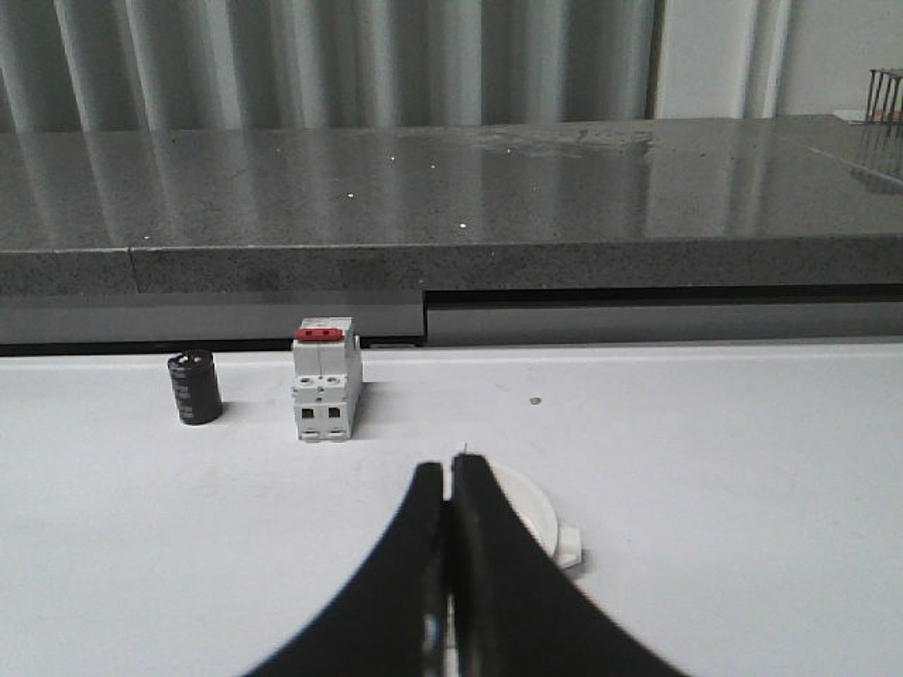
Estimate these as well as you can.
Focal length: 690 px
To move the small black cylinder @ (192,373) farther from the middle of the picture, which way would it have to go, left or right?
left
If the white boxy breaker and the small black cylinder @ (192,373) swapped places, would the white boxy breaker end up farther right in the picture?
no
